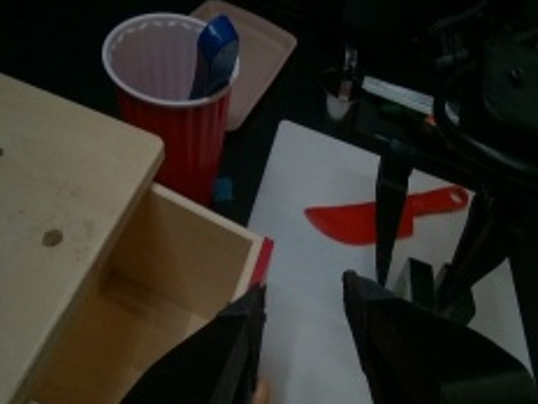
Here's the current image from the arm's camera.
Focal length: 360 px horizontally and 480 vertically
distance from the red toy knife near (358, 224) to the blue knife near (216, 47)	199 millimeters
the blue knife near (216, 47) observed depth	206 millimeters
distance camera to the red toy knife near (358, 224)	358 millimeters
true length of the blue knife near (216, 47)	48 millimeters
